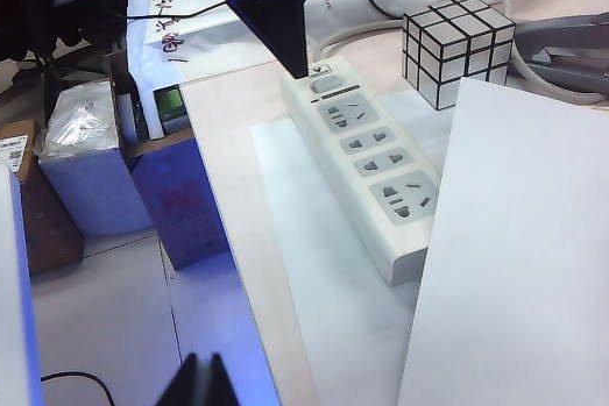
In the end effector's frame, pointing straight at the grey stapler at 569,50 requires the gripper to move down.
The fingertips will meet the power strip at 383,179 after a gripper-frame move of 0.083 m to the right, 0.096 m down and 0.201 m forward.
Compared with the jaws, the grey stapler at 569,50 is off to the right.
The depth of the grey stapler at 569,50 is 0.384 m.
